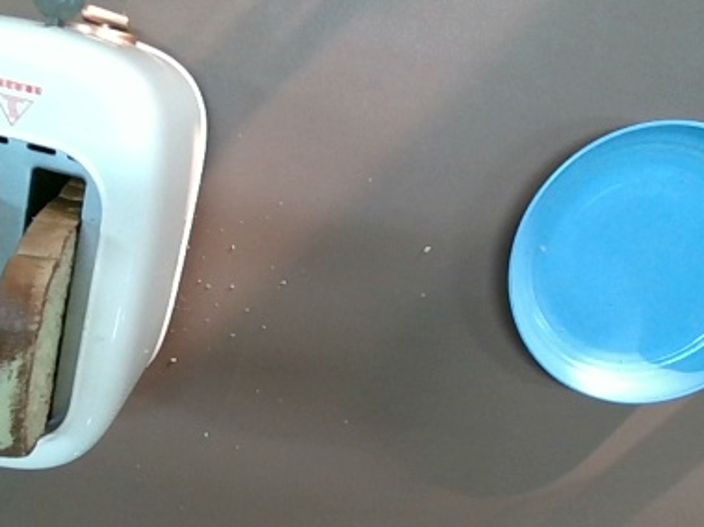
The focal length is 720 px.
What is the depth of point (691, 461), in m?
0.561
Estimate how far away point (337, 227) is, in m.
0.501
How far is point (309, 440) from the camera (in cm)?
54.9
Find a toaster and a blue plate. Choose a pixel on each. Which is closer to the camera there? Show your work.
Toaster: pixel (121, 134), depth ≈ 32.3 cm
Blue plate: pixel (656, 258), depth ≈ 50.6 cm
Comparison: 32.3 < 50.6
Answer: toaster
